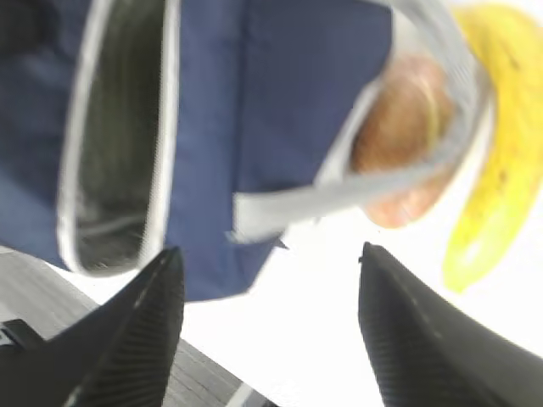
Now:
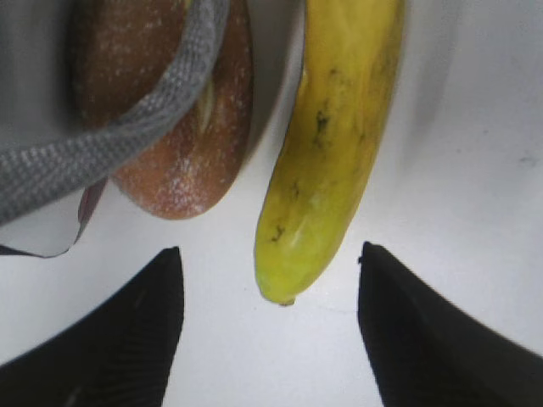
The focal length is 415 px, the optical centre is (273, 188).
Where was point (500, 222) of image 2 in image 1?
out of view
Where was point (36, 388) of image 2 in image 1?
on the gripper
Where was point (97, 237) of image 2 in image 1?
hidden
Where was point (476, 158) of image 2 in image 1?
out of view
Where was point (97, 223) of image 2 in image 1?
hidden
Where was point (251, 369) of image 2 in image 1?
out of view
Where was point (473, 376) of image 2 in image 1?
on the gripper
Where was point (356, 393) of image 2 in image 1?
out of view
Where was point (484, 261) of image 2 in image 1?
out of view
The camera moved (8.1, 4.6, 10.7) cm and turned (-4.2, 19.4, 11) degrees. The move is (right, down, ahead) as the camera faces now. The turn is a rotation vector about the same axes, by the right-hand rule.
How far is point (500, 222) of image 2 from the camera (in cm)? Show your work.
In image 1: out of view, so can't triangulate
Depth ≈ 18.5 cm
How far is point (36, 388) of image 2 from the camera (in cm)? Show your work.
In image 1: it moves with the camera, so can't triangulate
Depth ≈ 6.0 cm
